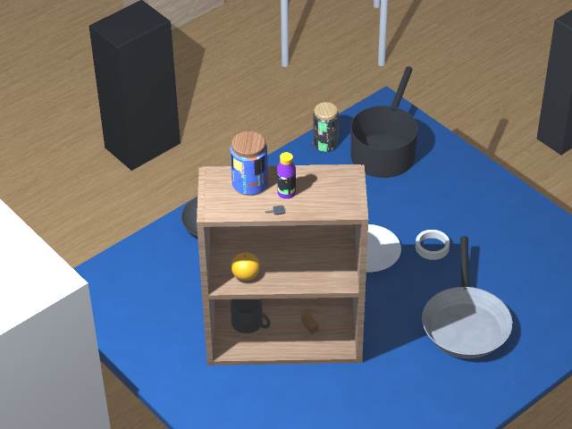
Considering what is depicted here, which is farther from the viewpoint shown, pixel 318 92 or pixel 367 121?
pixel 318 92

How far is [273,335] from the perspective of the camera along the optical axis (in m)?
3.86

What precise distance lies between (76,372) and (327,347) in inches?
27.84

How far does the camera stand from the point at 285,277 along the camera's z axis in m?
3.66

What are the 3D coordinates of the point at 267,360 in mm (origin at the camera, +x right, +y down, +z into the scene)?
(-48, 384, 3800)

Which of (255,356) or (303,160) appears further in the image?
(303,160)

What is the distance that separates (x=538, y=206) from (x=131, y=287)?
47.44 inches

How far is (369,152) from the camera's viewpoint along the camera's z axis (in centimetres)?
425.4

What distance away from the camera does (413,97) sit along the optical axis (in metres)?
5.56

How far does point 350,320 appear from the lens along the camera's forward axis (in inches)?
153.38

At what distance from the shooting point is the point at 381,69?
18.651 feet

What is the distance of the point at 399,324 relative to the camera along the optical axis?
3904 mm

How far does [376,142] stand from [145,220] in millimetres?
1057

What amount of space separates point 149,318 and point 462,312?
84.9cm

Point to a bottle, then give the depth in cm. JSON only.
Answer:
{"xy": [286, 176], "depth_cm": 343.6}

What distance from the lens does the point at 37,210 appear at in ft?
16.86

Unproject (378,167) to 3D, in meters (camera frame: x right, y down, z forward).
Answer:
(0.274, -0.139, 4.286)

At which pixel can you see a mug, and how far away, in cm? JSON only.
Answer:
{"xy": [248, 315], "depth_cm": 381.7}

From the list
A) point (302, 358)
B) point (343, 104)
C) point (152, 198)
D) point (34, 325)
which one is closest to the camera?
point (34, 325)
